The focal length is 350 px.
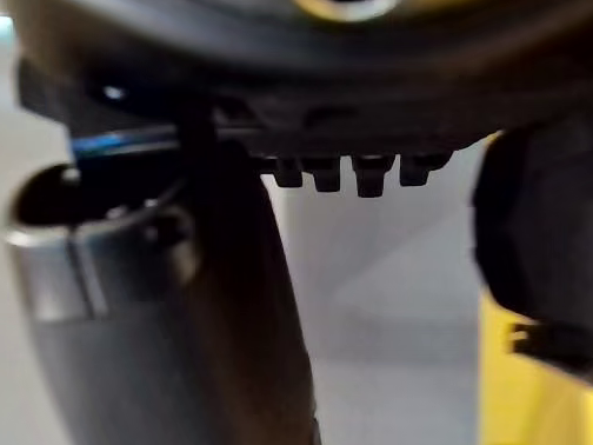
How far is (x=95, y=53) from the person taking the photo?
0.172 ft

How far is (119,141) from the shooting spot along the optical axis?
56mm

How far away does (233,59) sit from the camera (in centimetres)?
5.0

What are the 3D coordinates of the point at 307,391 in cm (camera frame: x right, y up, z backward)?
(0.3, -3.8, -8.1)

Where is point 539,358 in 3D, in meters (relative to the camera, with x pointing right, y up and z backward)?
(0.123, -0.069, -0.175)

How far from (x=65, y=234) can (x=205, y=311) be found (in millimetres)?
21

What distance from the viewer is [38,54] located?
5.7 cm

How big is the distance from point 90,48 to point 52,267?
31 mm

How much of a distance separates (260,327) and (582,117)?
0.527 feet

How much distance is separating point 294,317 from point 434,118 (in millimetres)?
49

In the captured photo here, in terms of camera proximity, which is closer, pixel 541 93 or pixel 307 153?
pixel 541 93

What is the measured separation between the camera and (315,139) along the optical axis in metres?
0.073

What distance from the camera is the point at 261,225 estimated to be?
0.064 m

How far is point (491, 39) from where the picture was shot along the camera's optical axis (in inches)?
1.86

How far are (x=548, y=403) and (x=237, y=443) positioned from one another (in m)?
0.230

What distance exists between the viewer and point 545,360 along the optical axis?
0.169 metres

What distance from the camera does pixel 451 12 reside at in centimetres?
4.6

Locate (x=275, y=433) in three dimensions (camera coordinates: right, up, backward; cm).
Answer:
(-0.4, -4.1, -7.0)

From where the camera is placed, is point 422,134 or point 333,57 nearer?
point 333,57

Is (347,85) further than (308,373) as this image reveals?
No
